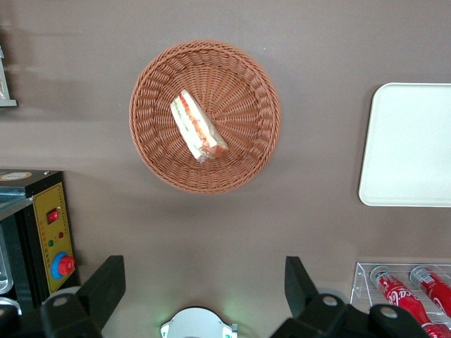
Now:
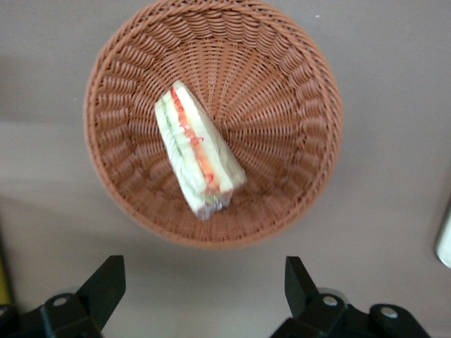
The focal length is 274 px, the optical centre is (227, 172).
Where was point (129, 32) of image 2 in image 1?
[156, 63]
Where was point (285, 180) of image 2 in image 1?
[253, 149]
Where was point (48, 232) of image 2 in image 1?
[99, 194]
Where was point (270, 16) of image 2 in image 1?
[234, 52]
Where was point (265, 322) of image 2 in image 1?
[249, 255]
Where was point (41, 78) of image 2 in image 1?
[99, 92]
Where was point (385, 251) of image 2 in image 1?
[324, 197]
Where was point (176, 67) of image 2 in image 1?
[182, 82]
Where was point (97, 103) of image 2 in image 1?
[137, 105]
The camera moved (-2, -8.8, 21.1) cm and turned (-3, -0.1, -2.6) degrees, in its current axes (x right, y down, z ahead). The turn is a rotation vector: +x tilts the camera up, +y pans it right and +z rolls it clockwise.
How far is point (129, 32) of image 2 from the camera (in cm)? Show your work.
Match in image 1: (156, 63)
Lens distortion: small
With the camera's turn undone = (156, 63) rotated by (3, 0.1, 2.6) degrees = (160, 43)
Parallax in x = 160 - 129 = 31 px
Pixels from centre = 160 - 227 = -67 px
Depth = (focal length × move right - pixels from centre × move ahead) / parallax = (274 × (-2) - (-67) × 21.1) / 31 = (-548 - (-1413.7)) / 31 = 865.7 / 31 = 27.9 cm
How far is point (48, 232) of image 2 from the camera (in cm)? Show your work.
Match in image 1: (99, 194)
Lens distortion: small
With the camera's turn undone = (99, 194) rotated by (3, 0.1, 2.6) degrees = (99, 174)
Parallax in y = 174 - 232 = -58 px
Pixels from centre = 174 - 172 = 2 px
Depth = (focal length × move down - pixels from centre × move ahead) / parallax = (274 × (-8.8) - 2 × 21.1) / (-58) = (-2411.2 - 42.2) / (-58) = -2453.4 / (-58) = 42.3 cm
